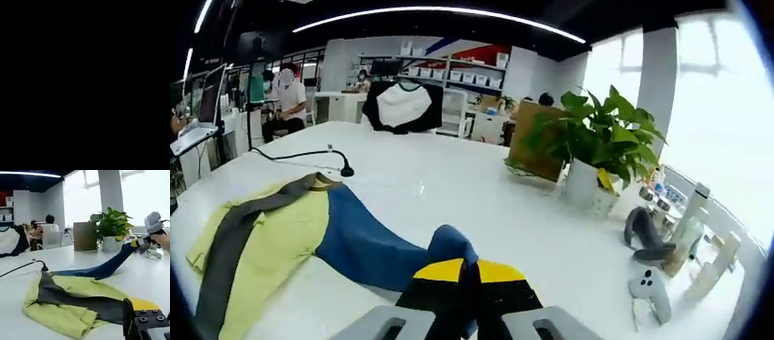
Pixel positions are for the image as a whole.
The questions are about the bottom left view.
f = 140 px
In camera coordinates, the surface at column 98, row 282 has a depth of 53.7 centimetres.
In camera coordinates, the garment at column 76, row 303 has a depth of 39.4 centimetres.
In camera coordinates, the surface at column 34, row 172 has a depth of 359.6 centimetres.
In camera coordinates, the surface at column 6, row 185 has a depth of 412.6 centimetres.
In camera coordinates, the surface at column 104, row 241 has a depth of 116.7 centimetres.
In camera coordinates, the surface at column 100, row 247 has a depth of 137.3 centimetres.
